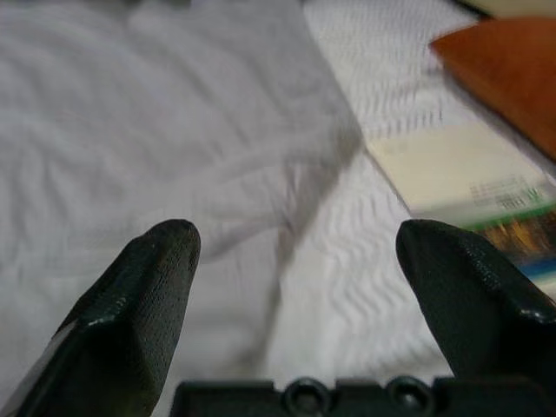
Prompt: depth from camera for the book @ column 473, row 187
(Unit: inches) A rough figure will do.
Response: Looks like 18 in.

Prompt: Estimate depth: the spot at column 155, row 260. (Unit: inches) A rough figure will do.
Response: Somewhere near 3 in.

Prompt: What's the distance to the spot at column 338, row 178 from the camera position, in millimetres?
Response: 475 mm.

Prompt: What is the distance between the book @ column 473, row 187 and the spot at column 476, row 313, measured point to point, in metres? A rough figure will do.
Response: Somewhere around 0.45 m.

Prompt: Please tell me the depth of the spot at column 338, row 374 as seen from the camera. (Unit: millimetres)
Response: The camera is 326 mm from the spot at column 338, row 374.

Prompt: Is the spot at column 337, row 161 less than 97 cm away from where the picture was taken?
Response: yes

